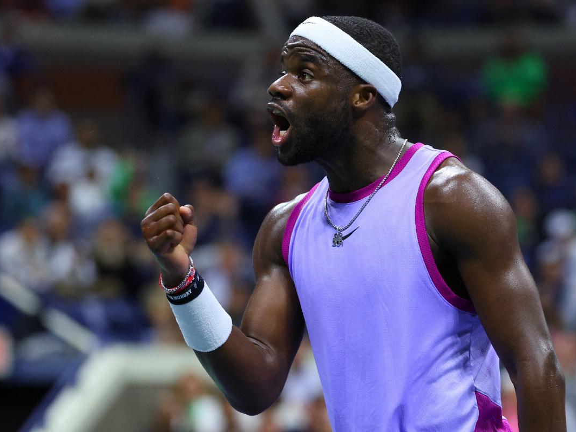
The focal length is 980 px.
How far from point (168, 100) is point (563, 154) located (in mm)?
5129

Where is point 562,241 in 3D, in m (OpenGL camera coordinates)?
(2.80, -0.26, -9.98)

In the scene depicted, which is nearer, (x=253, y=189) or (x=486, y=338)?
(x=486, y=338)

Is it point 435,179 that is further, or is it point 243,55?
point 243,55

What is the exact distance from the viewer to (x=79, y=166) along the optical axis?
36.6ft

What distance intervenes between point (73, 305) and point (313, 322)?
659 cm

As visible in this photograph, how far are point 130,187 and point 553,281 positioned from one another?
4367mm

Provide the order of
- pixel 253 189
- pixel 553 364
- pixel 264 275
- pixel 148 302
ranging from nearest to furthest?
pixel 553 364 → pixel 264 275 → pixel 148 302 → pixel 253 189

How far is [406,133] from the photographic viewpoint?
11.6 m

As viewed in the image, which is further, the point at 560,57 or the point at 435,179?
the point at 560,57

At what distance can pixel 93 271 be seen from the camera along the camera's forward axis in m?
9.64

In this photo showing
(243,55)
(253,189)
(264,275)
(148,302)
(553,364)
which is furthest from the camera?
(243,55)

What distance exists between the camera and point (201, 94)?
12.8 meters

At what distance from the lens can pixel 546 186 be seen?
440 inches

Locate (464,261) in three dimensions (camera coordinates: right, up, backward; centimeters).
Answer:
(49, -13, -274)

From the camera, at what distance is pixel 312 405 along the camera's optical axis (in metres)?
7.31

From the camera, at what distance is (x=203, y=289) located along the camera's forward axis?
9.61 feet

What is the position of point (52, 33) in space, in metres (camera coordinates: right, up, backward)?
(-3.31, 2.56, -13.83)

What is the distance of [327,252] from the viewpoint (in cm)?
304

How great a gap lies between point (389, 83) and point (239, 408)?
113cm

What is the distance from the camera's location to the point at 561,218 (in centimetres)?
1040

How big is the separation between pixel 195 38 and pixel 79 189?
4.34 metres

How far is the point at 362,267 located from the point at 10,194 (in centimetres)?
860
